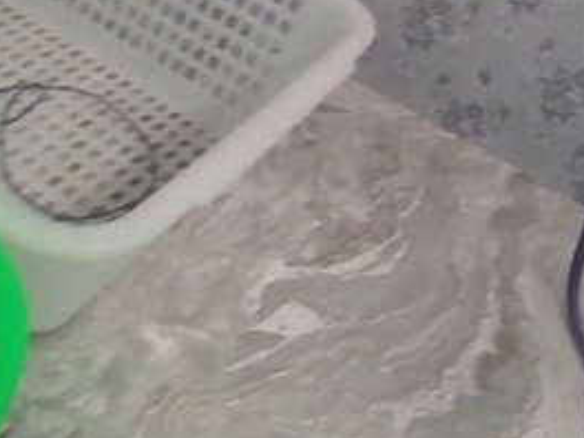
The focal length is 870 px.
1. Where along the depth axis is pixel (293, 140), counting from the camera? (Unit: mm) Spell it out.
five hundred forty-three millimetres
2. How far is pixel (293, 140) away from pixel (447, 18)? (Unit: mm) Spell it out.
one hundred eighty millimetres
3. Give the 3D distance separating pixel (136, 277) and pixel (363, 111). (Unit: mm) Spell it out.
two hundred twenty-nine millimetres
4. Tell me the distance from the camera to pixel (483, 120). (Unit: mm) Spell it out.
six hundred sixty-nine millimetres
5. Distance of pixel (447, 18) from the lens? (Unit: mm) Spell it out.
six hundred thirty-seven millimetres
6. Which object, pixel (136, 277) or pixel (363, 111), has more distance to the camera?
pixel (363, 111)
7. Looking at this photo, what's the depth of pixel (569, 107)? (Unit: mm) Spell it out.
six hundred thirty-five millimetres
